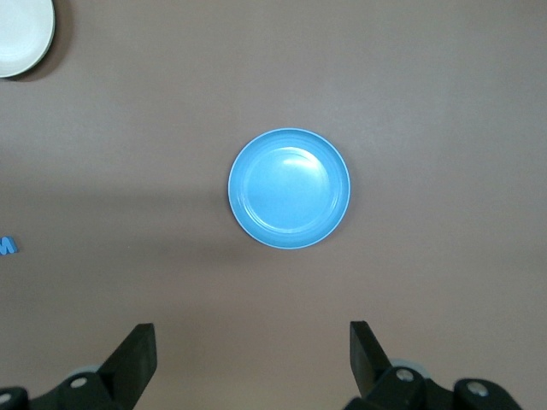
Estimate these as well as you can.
Input: From the tips of the fingers, how far is it to the blue plate seen at (289, 177) (metres)? Roughly is fine. Digits only.
Output: 0.40
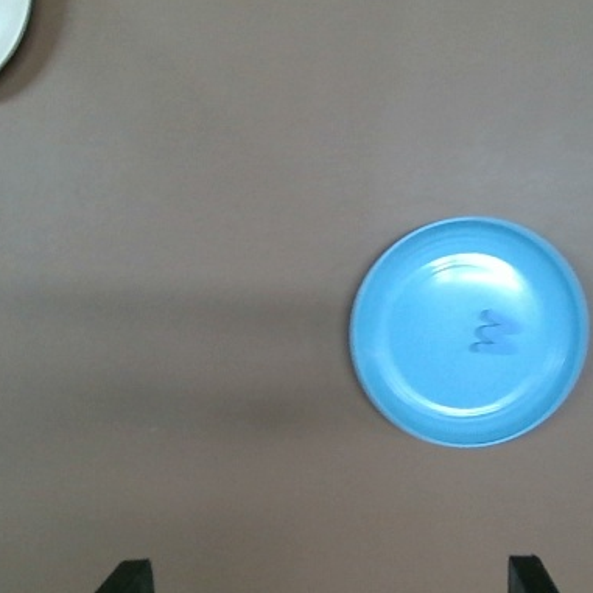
Input: From the tips of the fingers, how far is it to the blue plate seen at (470, 332) (metres)? Roughly is fine. Digits only.
Output: 0.38
